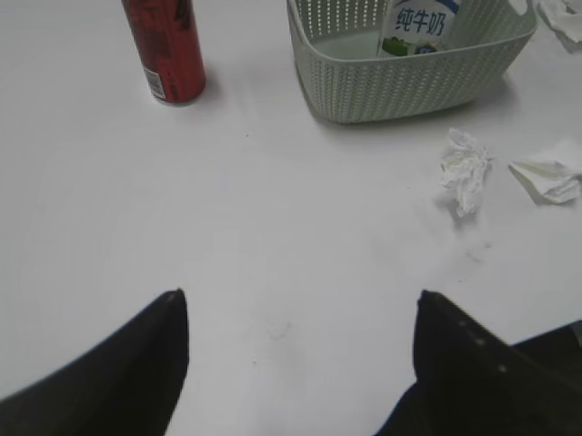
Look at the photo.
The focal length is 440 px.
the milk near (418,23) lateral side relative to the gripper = right
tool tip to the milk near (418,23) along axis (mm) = 372
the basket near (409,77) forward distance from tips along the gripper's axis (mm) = 293
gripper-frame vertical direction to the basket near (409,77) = up
